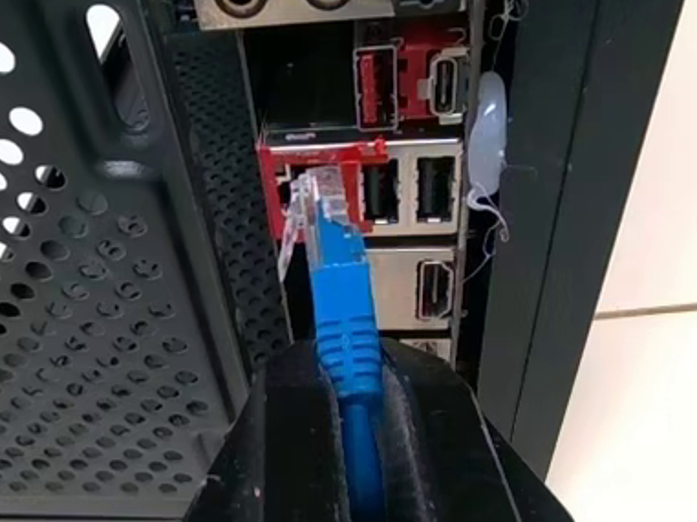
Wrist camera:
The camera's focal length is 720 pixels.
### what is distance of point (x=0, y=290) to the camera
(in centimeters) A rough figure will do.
13 cm.

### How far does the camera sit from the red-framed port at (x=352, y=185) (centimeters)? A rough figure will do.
13 cm.

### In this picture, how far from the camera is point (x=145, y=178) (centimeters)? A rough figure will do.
12 cm.

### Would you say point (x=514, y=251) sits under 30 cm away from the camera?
Yep.

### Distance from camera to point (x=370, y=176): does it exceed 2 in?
Yep.

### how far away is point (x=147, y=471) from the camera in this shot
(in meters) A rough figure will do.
0.18 m.

